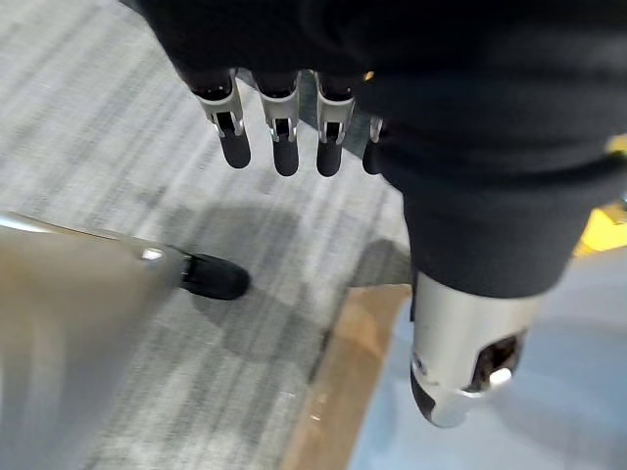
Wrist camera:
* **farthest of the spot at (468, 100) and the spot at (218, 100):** the spot at (218, 100)
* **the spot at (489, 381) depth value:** 8.4 centimetres
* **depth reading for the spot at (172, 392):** 46.6 centimetres
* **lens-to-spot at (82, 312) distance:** 15.0 centimetres
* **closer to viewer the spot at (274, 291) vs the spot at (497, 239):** the spot at (497, 239)
